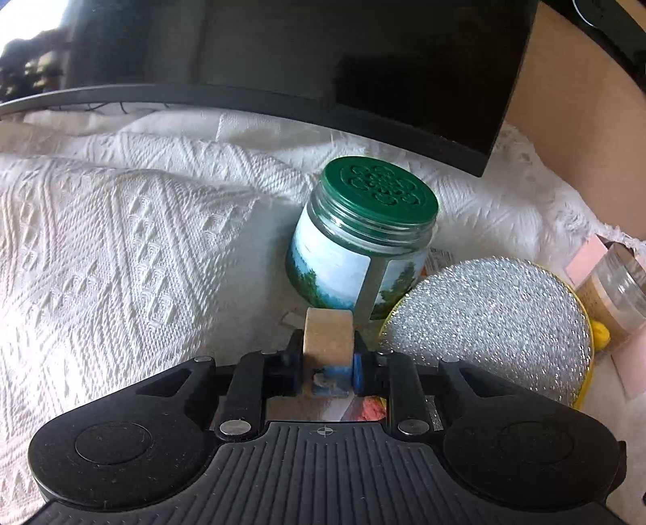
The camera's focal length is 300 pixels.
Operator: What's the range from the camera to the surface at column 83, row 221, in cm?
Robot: 13.4 cm.
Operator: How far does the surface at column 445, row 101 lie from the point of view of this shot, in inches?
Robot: 6.8 in.
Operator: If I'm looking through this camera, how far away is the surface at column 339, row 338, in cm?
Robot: 11.4 cm.
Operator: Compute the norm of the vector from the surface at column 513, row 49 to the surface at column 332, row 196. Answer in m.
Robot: 0.172 m.
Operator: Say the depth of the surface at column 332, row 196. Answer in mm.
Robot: 144 mm.
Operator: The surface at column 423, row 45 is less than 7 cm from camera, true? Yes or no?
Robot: No.
